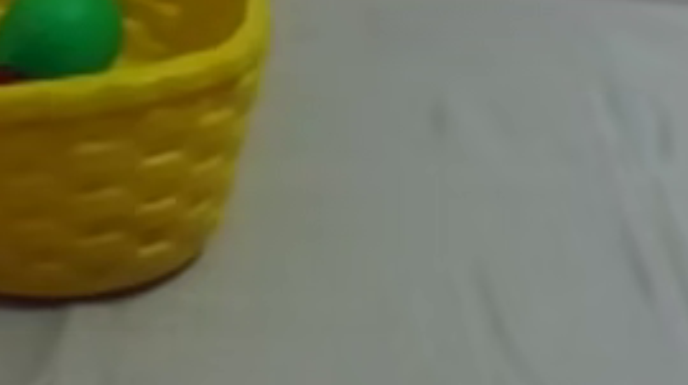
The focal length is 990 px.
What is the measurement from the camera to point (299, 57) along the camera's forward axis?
572mm

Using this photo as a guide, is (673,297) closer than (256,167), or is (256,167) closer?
(673,297)

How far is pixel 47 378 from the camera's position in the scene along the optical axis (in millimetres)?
355

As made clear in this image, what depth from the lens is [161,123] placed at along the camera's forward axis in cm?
34.2

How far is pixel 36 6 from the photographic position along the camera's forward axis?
0.465 m

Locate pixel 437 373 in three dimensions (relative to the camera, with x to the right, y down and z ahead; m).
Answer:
(0.036, 0.068, 0.370)

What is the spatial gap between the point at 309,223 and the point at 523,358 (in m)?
0.120

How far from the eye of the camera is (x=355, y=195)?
46.3 centimetres

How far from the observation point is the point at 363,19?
0.614 m

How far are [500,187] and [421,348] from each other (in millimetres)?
118

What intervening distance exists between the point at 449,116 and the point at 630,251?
0.133 metres

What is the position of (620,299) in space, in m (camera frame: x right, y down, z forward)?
(0.117, 0.044, 0.405)

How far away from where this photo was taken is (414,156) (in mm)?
489

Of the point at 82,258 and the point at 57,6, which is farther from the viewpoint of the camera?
the point at 57,6

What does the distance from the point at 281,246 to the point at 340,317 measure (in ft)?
0.168

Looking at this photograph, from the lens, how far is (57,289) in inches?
15.01

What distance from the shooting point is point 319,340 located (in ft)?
1.255

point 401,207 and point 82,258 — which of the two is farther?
point 401,207

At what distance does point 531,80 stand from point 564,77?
0.021 m

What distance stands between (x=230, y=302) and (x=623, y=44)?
0.325m

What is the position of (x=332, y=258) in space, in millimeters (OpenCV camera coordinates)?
(-5, 28, 423)
